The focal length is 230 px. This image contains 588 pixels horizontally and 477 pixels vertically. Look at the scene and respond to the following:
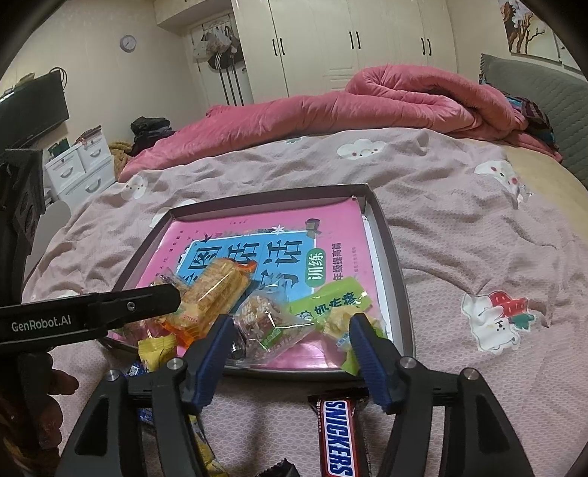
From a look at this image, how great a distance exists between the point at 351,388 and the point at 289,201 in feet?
0.783

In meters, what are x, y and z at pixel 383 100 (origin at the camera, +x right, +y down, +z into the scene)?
(0.279, -0.443, 0.595)

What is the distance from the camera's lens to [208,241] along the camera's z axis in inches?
11.45

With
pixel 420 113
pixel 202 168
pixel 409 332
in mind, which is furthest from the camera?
pixel 420 113

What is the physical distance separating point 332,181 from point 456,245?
0.641ft

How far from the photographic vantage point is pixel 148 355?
12.3cm

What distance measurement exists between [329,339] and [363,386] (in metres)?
0.042

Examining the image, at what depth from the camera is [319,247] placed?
24.6 centimetres

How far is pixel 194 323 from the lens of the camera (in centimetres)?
16.6

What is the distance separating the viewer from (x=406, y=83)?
2.142ft

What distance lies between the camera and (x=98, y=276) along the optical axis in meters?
0.277

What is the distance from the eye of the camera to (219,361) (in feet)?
0.276

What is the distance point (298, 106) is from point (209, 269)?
1.991 ft

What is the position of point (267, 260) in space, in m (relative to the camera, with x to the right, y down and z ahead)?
(-0.028, 0.024, 0.242)

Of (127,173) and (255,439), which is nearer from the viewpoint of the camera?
(255,439)

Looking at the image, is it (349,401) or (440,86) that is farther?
(440,86)

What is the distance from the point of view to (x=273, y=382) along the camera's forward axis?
0.143m

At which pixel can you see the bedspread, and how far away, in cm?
(464, 239), 20.5 cm
